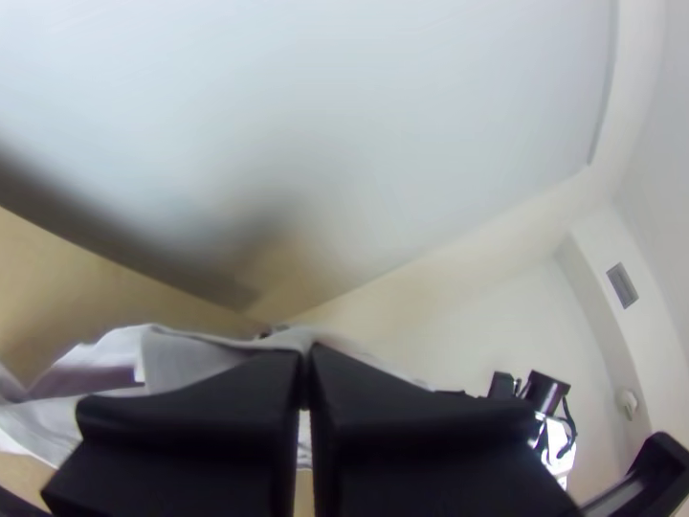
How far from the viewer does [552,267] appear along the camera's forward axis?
1.81m

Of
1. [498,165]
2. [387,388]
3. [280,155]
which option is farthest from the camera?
[498,165]

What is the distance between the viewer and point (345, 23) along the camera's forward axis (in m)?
0.41

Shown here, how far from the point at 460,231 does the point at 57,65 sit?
1.17 m

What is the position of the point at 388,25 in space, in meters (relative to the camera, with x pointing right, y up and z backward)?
(0.082, 0.372, -0.432)

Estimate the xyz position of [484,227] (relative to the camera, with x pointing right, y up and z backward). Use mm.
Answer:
(524, 116, -1150)

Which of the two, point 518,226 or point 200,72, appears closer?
point 200,72

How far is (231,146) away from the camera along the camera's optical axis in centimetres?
53.4

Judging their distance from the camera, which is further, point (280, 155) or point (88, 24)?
point (280, 155)

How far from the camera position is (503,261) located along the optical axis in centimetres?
154.4

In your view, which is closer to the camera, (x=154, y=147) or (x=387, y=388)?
(x=387, y=388)

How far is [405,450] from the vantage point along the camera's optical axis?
0.132 feet

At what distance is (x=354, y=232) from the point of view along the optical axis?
892 millimetres

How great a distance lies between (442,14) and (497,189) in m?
0.63

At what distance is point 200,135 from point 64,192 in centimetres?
30.0

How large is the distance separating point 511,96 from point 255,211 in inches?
26.03

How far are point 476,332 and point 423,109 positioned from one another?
1555 mm

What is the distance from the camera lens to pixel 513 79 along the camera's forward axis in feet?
1.97

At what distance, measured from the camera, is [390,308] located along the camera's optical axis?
4.860ft

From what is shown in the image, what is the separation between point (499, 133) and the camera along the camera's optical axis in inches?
29.09

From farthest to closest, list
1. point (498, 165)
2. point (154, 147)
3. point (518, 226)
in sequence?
point (518, 226) > point (498, 165) > point (154, 147)

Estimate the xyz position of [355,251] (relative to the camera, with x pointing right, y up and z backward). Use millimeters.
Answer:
(33, 21, -981)

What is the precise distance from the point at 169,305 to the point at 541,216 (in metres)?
1.42
